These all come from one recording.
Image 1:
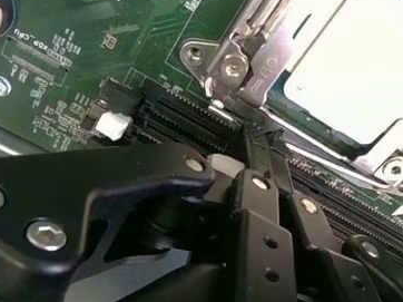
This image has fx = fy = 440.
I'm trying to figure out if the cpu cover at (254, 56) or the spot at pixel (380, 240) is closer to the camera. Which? The cpu cover at (254, 56)
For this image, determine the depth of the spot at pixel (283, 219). 120 millimeters
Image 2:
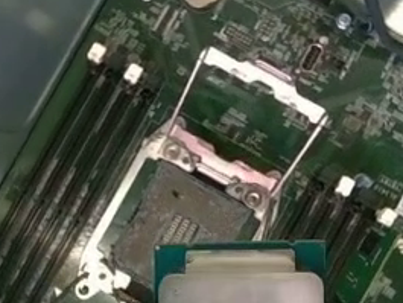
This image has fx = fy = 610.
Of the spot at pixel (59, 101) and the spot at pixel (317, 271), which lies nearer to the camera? The spot at pixel (317, 271)
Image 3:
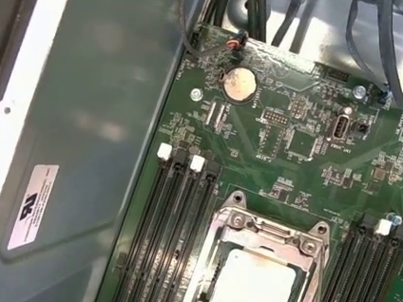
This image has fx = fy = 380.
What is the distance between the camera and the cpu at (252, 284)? 221 millimeters
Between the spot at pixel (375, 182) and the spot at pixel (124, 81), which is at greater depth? The spot at pixel (375, 182)
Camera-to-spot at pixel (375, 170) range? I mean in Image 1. 156 millimeters
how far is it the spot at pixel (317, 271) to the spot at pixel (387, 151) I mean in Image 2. 157 millimeters
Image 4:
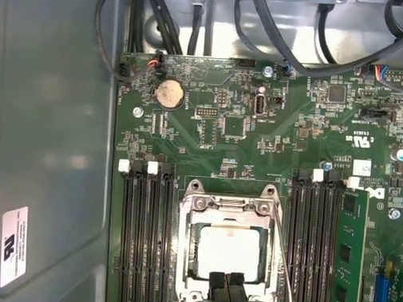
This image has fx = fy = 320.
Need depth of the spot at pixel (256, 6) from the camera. 173 millimeters
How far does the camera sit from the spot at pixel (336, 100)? 231 millimeters
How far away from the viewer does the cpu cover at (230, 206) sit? 229 millimeters
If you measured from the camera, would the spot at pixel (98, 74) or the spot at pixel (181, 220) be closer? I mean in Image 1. The spot at pixel (181, 220)
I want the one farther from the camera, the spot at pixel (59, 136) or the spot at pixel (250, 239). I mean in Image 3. The spot at pixel (250, 239)
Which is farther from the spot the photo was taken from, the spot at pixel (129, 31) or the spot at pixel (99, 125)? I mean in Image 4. The spot at pixel (129, 31)
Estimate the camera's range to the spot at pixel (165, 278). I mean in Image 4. 233 millimeters
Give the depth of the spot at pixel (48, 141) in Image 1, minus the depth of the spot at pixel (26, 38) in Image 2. -74 millimeters
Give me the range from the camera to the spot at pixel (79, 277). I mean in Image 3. 207 millimeters
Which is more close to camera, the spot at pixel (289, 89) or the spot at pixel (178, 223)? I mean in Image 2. The spot at pixel (289, 89)
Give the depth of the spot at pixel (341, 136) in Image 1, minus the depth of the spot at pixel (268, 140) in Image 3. -80 millimeters
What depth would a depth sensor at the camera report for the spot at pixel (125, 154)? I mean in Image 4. 239 millimeters
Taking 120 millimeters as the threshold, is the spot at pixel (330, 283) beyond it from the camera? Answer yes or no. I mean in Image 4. Yes
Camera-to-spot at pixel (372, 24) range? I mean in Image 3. 244 millimeters
